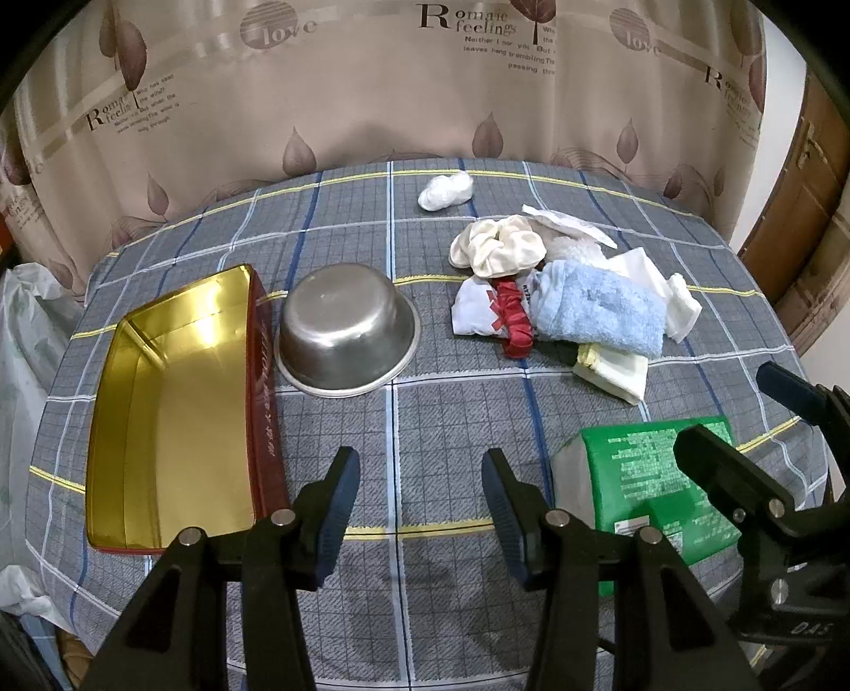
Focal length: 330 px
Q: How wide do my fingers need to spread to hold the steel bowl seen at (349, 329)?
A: approx. 4.4 inches
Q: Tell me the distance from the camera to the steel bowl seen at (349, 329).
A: approx. 8.8 inches
